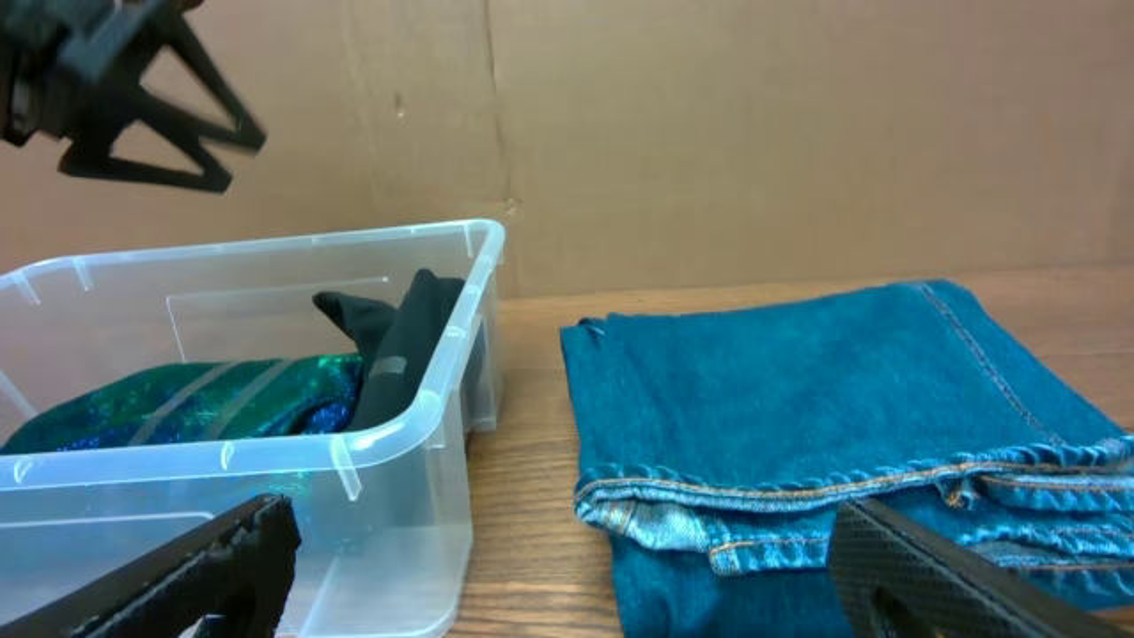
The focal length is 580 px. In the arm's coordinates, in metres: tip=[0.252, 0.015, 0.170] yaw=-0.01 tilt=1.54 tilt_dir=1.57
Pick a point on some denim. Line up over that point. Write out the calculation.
Denim: at (766, 413)
Going straight down, the gripper lands: below the picture
Error right in the picture ≈ 0.105 m
Error up in the picture ≈ 0.207 m
Picture right, in the arm's axes = (cos(yaw), sin(yaw)) = (cos(-0.01), sin(-0.01)) = (1.000, -0.010)
Picture up, in the arm's axes = (-sin(yaw), cos(yaw)) = (0.010, 1.000)
Move = error right * picture right + error up * picture up = 0.105 * (1.000, -0.010) + 0.207 * (0.010, 1.000) = (0.107, 0.206) m
Target = tip + move = (0.252, 0.015) + (0.107, 0.206) = (0.359, 0.221) m
Length of the move = sqrt(0.107^2 + 0.206^2) = 0.232 m
Lined up before moving (within 0.02 m)? 0.232 >= 0.02, so no
